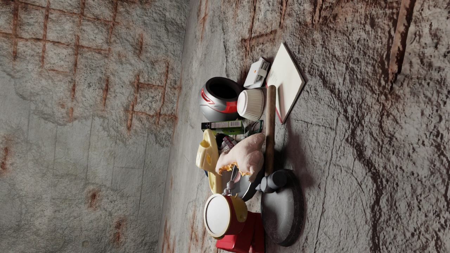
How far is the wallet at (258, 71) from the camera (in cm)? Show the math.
Edges: (261, 57), (249, 89)
Physical size across the line of sight ≈ 11.5 cm
Size in pixels = √((261 - 249)² + (89 - 57)²) = 34 px
Focal length ≈ 320 px
Distance = focal length × physical size / size in pixels = 320 × 11.5 / 34 = 108.2 cm
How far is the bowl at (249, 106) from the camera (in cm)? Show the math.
Edges: (251, 89), (251, 120)
Physical size across the line of sight ≈ 10.9 cm
Size in pixels = 120 - 89 = 31 px
Distance = focal length × physical size / size in pixels = 320 × 10.9 / 31 = 112.5 cm
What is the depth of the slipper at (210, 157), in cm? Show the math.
Edges: (206, 128), (214, 193)
Physical size across the line of sight ≈ 23.7 cm
Size in pixels = √((214 - 206)² + (193 - 128)²) = 65 px
Distance = focal length × physical size / size in pixels = 320 × 23.7 / 65 = 116.7 cm
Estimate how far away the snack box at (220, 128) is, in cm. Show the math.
Edges: (201, 130), (244, 127)
Physical size across the line of sight ≈ 15.7 cm
Size in pixels = √((244 - 201)² + (130 - 127)²) = 43 px
Distance = focal length × physical size / size in pixels = 320 × 15.7 / 43 = 116.8 cm
